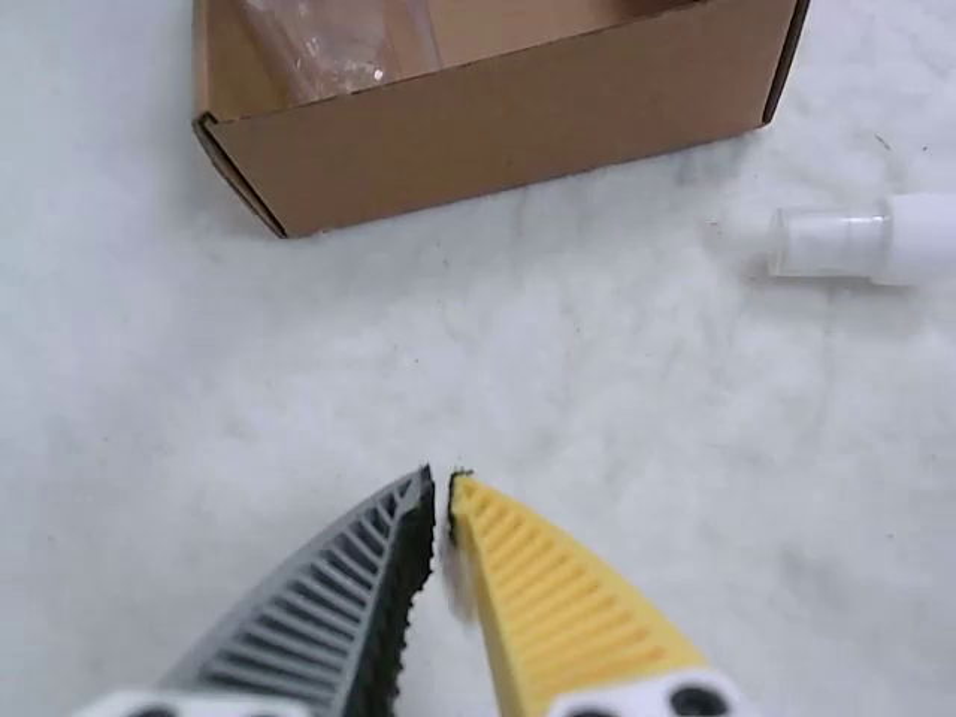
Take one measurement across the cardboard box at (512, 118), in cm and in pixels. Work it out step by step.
True size ≈ 16.3 cm
Edges: (194, 118), (771, 118)
Size in pixels = 771 - 194 = 577 px
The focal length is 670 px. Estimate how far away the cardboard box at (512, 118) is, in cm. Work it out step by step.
Depth = focal length · true size / size in pixels = 670 · 16.3 / 577 = 18.9 cm
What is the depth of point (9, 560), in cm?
18.8
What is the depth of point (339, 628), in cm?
9.1
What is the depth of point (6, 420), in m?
0.207
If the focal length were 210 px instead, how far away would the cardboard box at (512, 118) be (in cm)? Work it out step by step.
Depth = focal length · true size / size in pixels = 210 · 16.3 / 577 = 5.9 cm
